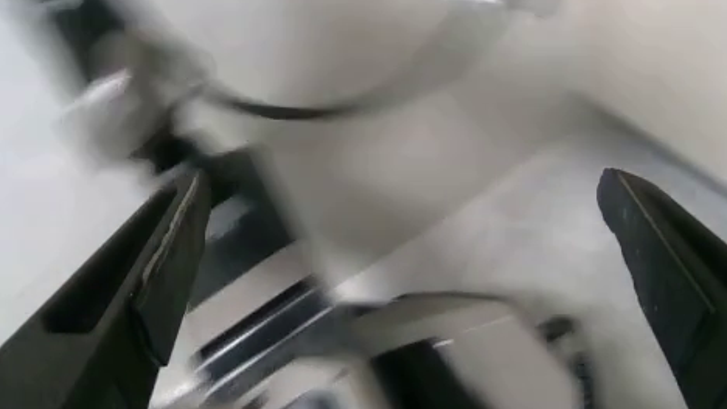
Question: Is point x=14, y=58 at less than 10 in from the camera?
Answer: nope

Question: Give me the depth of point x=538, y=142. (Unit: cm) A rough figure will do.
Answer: From the lens, point x=538, y=142 is about 102 cm away.

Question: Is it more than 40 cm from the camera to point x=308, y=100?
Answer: yep

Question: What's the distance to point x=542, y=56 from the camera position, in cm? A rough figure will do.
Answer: Looking through the camera, point x=542, y=56 is about 89 cm away.

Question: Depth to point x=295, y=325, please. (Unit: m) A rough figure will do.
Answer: Seen from the camera, point x=295, y=325 lies at a depth of 0.50 m.

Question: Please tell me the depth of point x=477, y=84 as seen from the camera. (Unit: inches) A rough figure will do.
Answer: The z-distance from the camera to point x=477, y=84 is 35 in.

